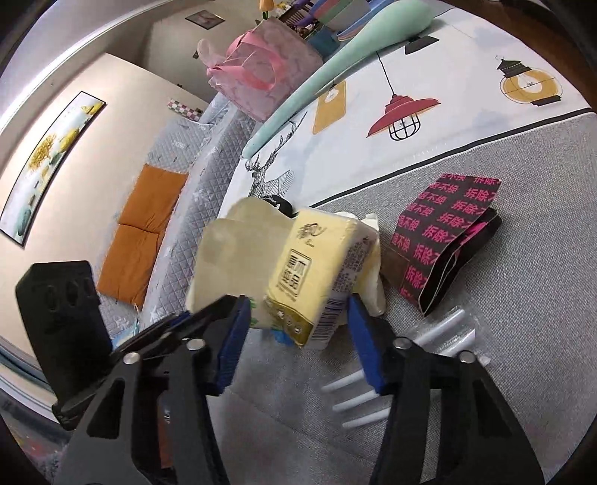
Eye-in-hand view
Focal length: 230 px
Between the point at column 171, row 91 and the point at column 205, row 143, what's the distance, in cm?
100.2 cm
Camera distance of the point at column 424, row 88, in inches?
6.2 in
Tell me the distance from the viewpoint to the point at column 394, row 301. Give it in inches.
4.9 in
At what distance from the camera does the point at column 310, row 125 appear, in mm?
303 mm
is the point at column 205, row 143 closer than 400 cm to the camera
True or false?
True
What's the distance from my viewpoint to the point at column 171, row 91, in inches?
67.7 in
